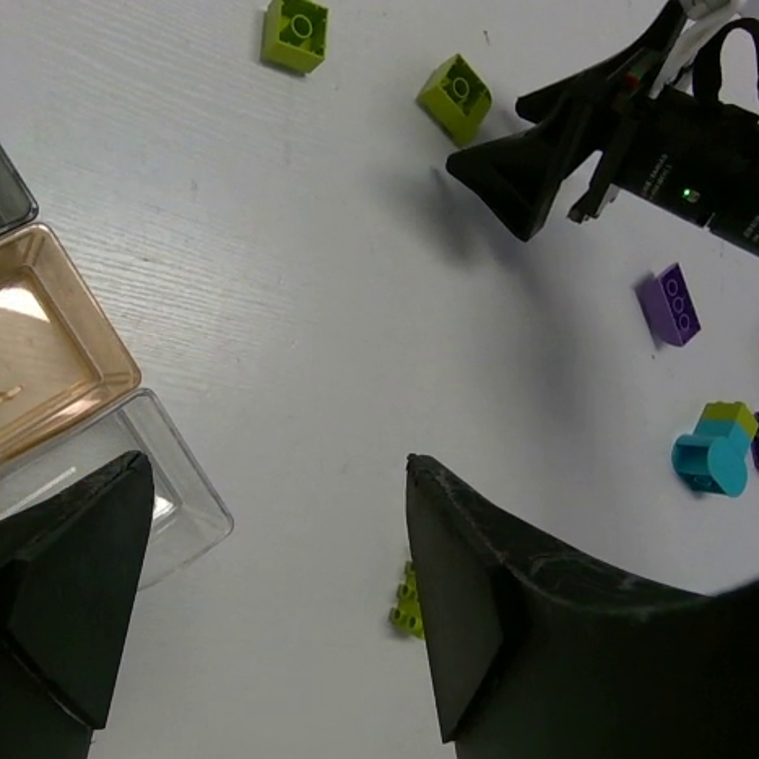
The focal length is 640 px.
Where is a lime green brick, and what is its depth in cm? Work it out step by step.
Position in the image: (299, 33)
Opposite edges: (264, 34), (326, 38)
Apparent span = sqrt((326 - 264)^2 + (38 - 34)^2) = 62 px
Physical span: about 3.7 cm
Distance from the camera = focal length * physical span / apparent span = 640 * 3.7 / 62 = 38.2 cm
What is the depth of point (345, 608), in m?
0.403
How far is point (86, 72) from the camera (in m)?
0.332
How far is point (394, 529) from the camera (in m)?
0.421
